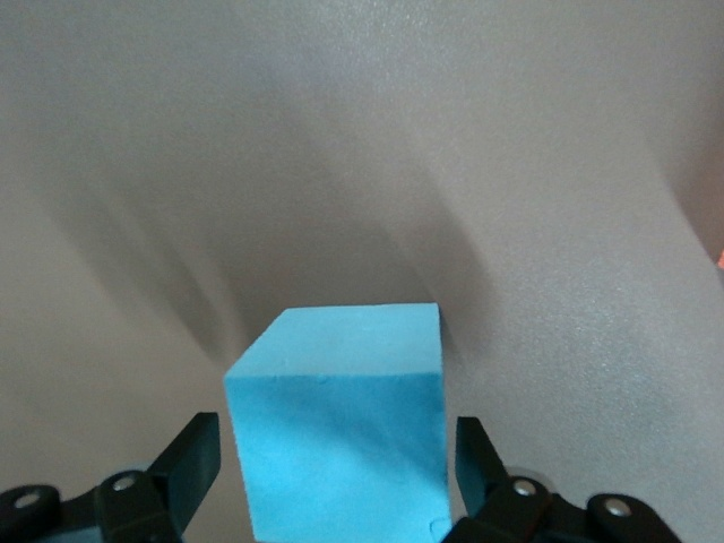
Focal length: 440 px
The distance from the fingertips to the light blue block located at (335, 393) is 2 in.
